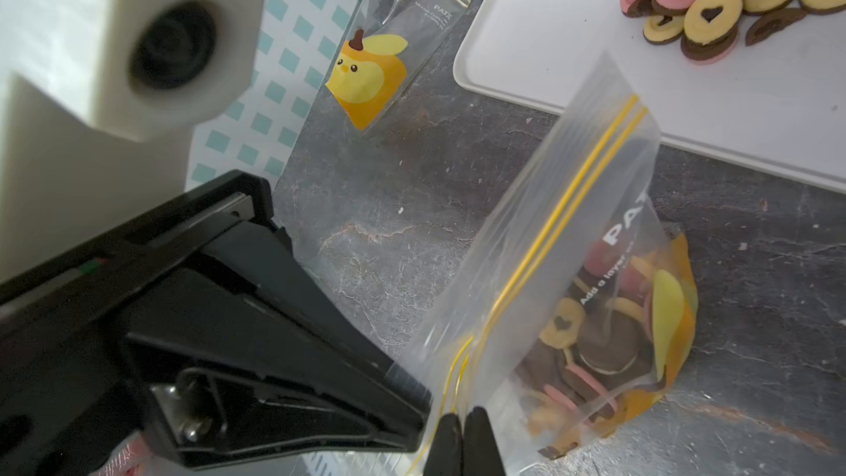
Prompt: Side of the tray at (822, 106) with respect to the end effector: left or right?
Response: right

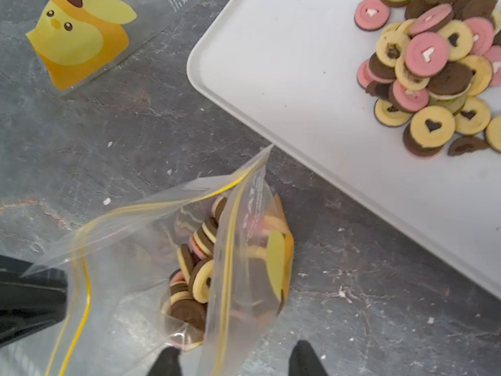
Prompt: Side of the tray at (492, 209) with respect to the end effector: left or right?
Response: right

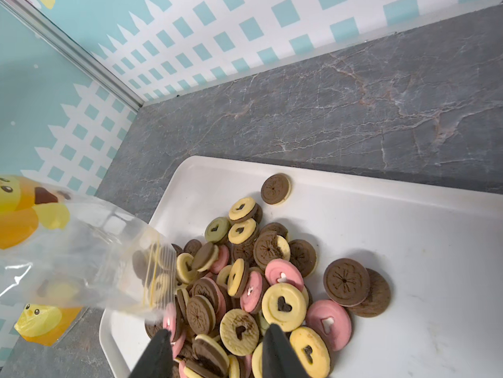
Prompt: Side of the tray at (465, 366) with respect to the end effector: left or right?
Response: right

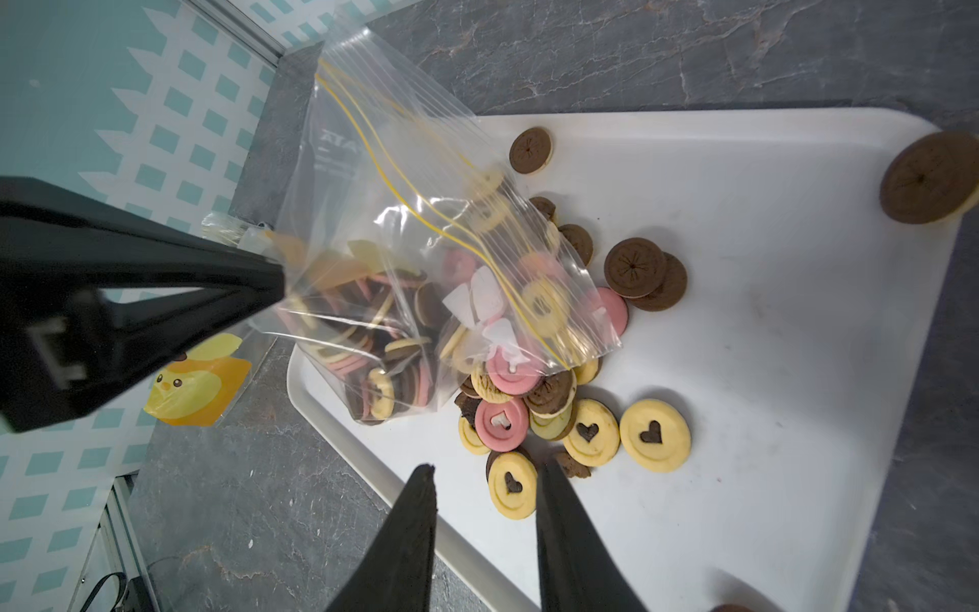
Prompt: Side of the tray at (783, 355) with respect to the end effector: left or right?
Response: right

